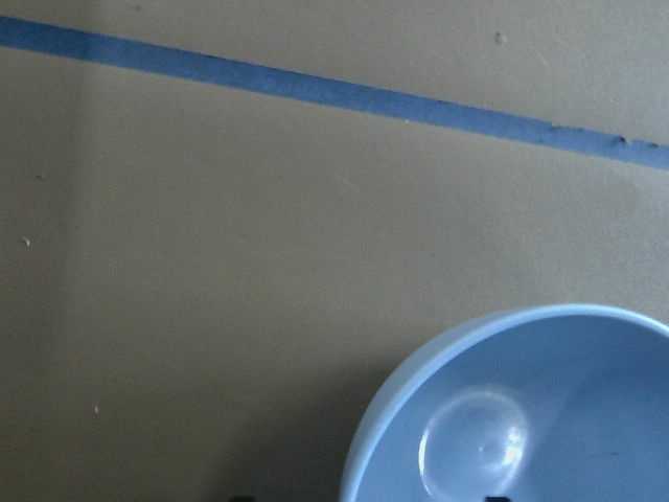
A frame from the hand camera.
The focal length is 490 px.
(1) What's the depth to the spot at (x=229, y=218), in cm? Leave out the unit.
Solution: 17.8
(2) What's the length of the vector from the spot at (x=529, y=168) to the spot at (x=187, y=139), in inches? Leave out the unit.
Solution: 5.2
